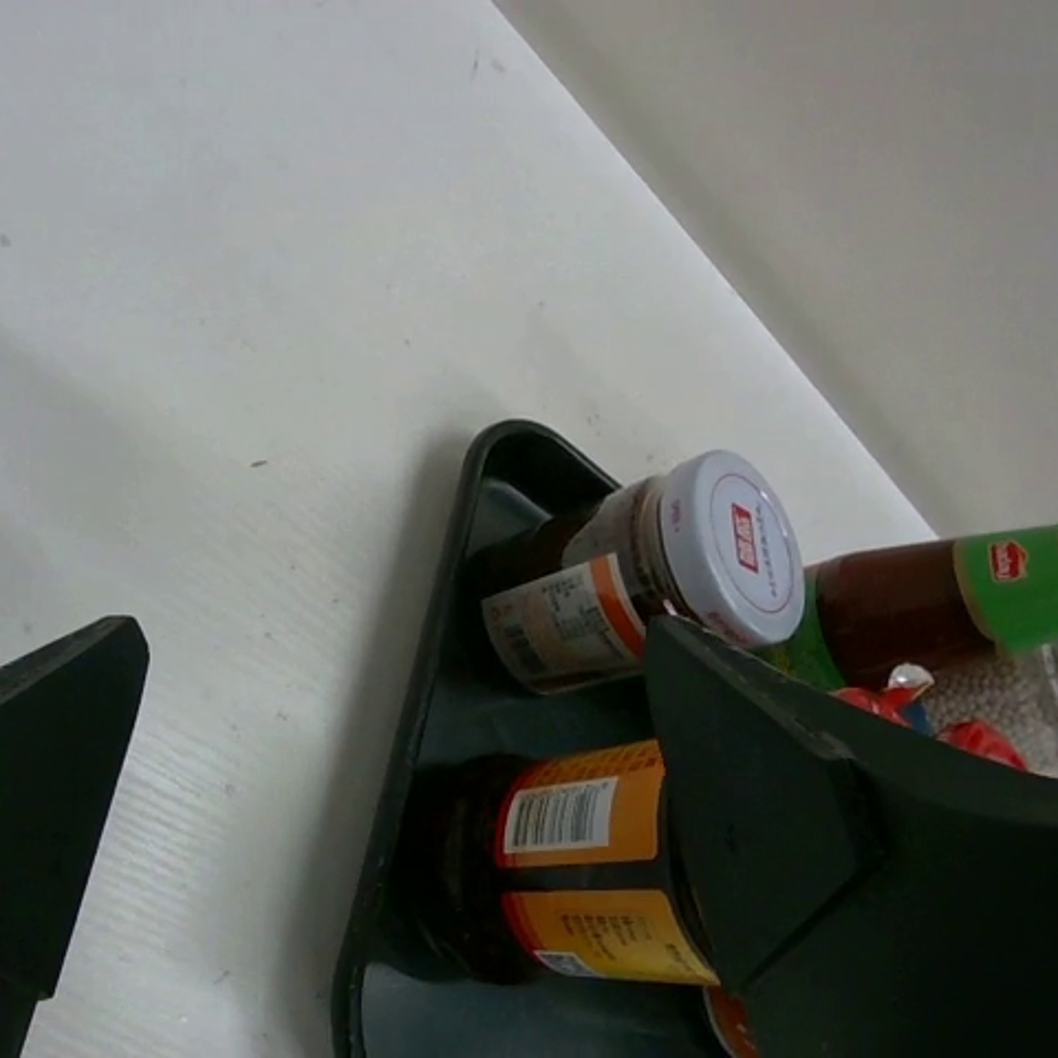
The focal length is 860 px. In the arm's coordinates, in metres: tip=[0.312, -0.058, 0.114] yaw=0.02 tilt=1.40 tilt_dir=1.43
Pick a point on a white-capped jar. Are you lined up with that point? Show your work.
White-capped jar: at (691, 541)
Spot straight below the gripper: (136, 740)
Gap right in the image: about 0.113 m
Gap up in the image: about 0.056 m
Image right, in the arm's axes = (cos(yaw), sin(yaw)) = (cos(0.02), sin(0.02)) = (1.000, 0.020)
Image up, in the arm's axes = (-sin(yaw), cos(yaw)) = (-0.020, 1.000)
Move = gap right * image right + gap up * image up = 0.113 * (1.000, 0.020) + 0.056 * (-0.020, 1.000) = (0.112, 0.058) m
Goal = tip + move = (0.312, -0.058) + (0.112, 0.058) = (0.424, 0.000) m
Length of the move = sqrt(0.112^2 + 0.058^2) = 0.126 m
Lined up (within 0.02 m)? 0.126 >= 0.02, so no
